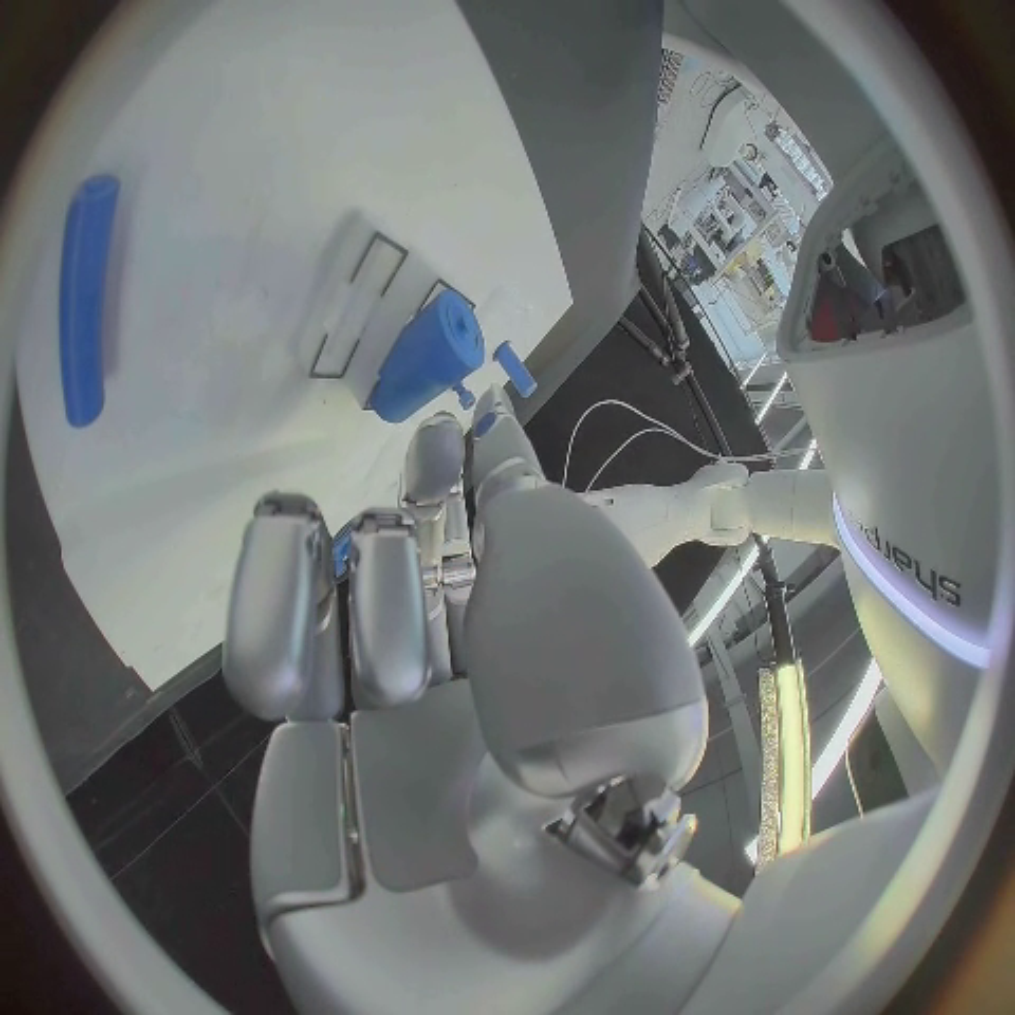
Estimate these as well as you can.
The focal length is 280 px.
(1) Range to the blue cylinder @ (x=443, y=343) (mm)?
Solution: 113 millimeters or so.
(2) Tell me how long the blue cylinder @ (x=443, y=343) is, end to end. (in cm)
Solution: It's about 6.1 centimeters long.
